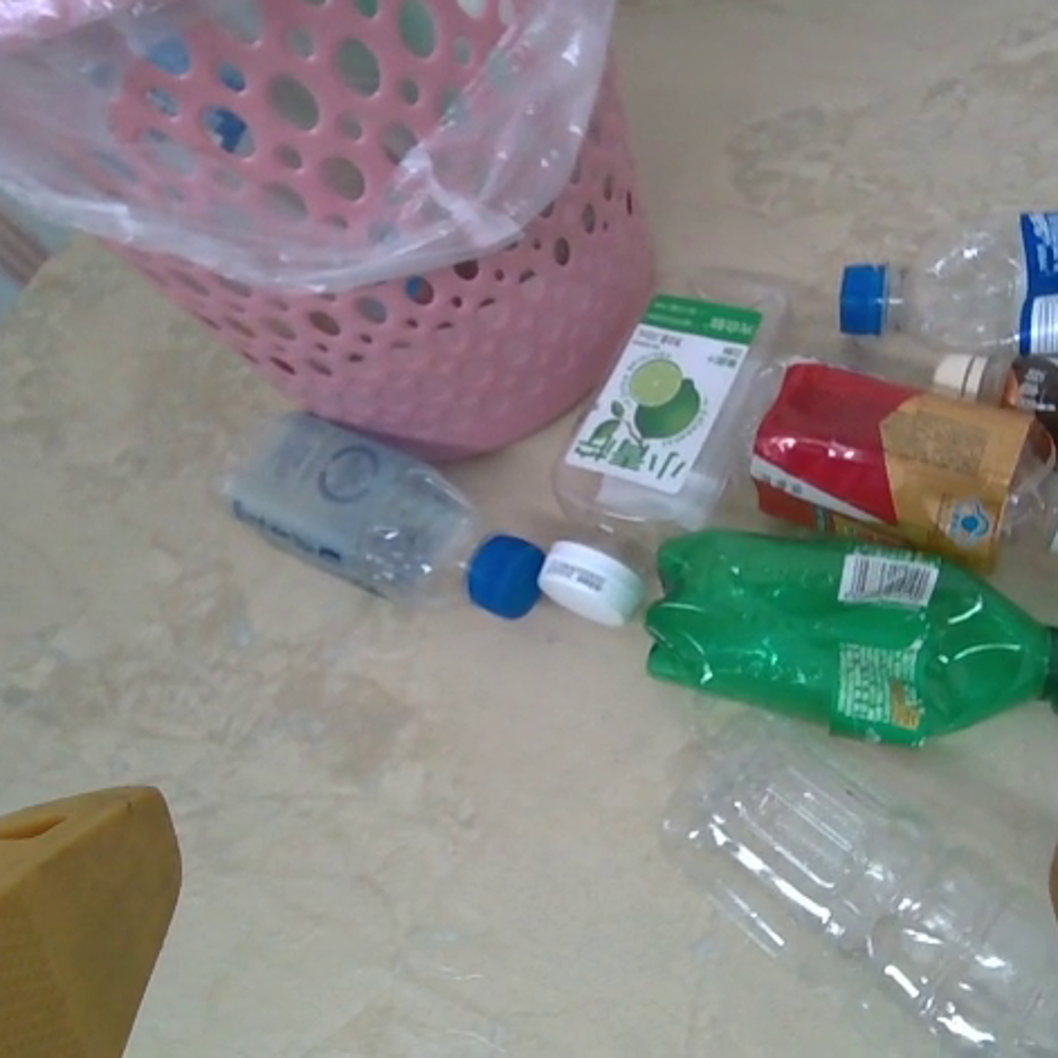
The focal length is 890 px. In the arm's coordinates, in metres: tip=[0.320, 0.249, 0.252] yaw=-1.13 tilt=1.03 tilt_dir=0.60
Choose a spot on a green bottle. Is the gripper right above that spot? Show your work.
Green bottle: at (850, 636)
Where the gripper would land: (799, 977)
Gap right in the picture ≈ 0.031 m
Gap up in the picture ≈ 0.103 m
Picture right, in the arm's axes = (cos(yaw), sin(yaw)) = (cos(-1.13), sin(-1.13)) = (0.427, -0.904)
Picture up, in the arm's axes = (-sin(yaw), cos(yaw)) = (0.904, 0.427)
Move = gap right × picture right + gap up × picture up = 0.031 × (0.427, -0.904) + 0.103 × (0.904, 0.427) = (0.106, 0.016) m
Goal = tip + move = (0.320, 0.249) + (0.106, 0.016) = (0.426, 0.265) m
Distance to move = √(0.106² + 0.016²) = 0.107 m
Lined up (within 0.02 m)? 0.107 ≥ 0.02, so no
